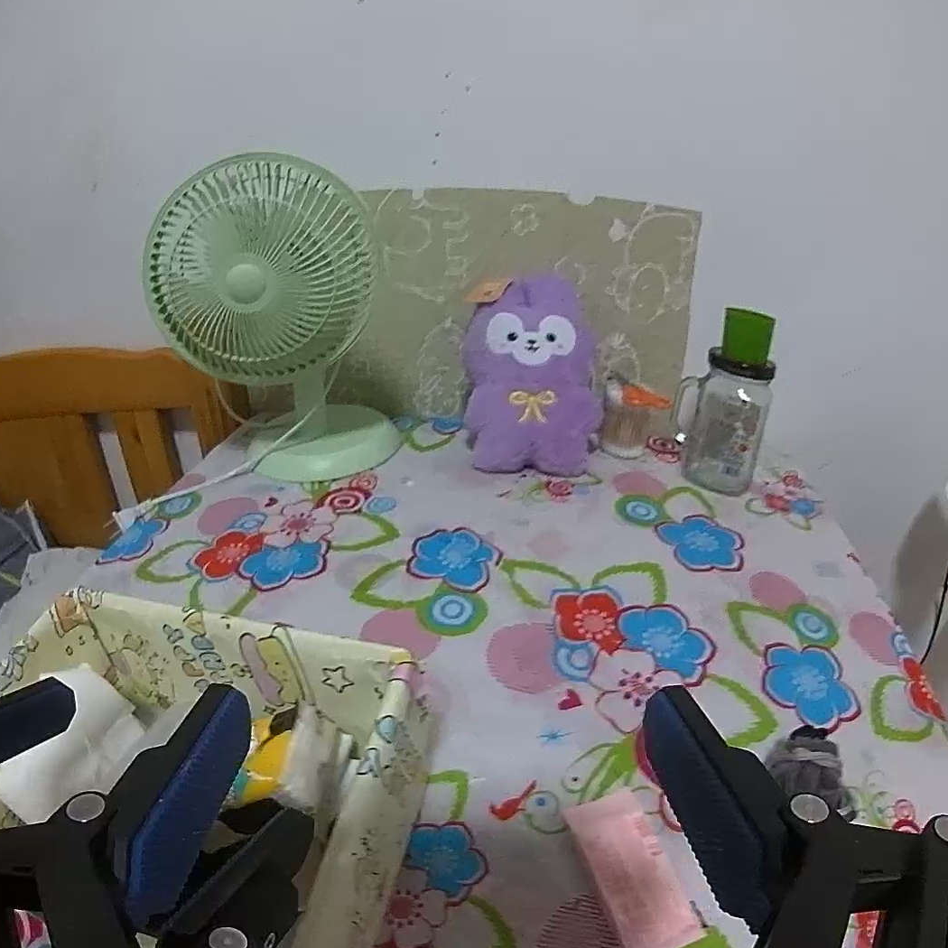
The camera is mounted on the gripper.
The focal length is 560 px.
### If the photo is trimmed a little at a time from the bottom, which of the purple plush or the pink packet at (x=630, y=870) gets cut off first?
the pink packet

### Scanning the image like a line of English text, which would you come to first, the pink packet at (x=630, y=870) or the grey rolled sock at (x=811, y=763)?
the pink packet

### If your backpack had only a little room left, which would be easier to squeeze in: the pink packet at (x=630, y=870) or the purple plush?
the pink packet

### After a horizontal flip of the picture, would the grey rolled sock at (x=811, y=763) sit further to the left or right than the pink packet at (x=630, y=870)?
left

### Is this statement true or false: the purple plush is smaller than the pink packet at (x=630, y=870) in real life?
false

